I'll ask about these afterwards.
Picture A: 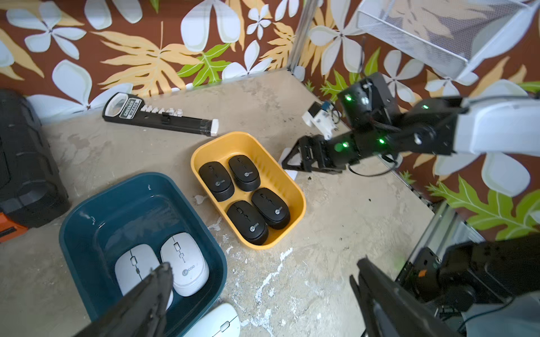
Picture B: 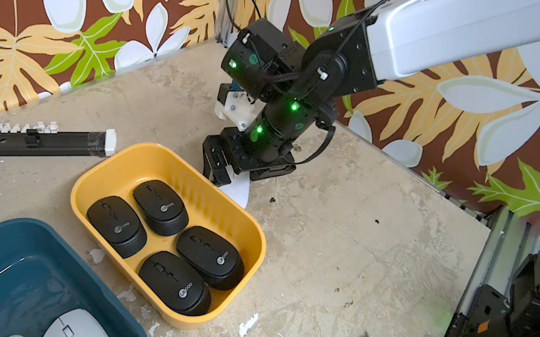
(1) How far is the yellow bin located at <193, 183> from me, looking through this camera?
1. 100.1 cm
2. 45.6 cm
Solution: 2
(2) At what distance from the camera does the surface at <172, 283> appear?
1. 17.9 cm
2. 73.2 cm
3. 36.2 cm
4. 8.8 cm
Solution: 3
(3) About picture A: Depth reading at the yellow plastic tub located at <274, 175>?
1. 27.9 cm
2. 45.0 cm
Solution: 2
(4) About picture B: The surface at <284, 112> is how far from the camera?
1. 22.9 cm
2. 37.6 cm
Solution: 2
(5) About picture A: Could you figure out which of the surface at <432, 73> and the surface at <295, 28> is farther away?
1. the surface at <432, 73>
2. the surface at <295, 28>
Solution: 2
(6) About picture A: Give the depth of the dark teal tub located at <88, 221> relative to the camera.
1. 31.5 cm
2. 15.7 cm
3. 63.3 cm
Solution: 1
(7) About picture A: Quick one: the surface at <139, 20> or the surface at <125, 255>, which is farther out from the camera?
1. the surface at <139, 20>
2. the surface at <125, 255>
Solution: 1
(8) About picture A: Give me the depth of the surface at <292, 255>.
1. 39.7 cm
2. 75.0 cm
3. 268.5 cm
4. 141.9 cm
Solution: 1
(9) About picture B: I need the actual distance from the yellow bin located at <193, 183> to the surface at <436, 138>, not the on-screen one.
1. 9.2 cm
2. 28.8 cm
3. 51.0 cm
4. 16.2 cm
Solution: 3
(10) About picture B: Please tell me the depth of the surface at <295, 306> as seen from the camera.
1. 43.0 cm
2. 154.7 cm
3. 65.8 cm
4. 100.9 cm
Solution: 1
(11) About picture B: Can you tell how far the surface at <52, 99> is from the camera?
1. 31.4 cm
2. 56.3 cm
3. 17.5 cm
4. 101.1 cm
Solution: 2
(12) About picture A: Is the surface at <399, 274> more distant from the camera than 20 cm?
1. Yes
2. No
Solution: 1
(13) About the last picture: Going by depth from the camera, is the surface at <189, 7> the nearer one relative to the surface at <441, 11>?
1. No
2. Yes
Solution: 1
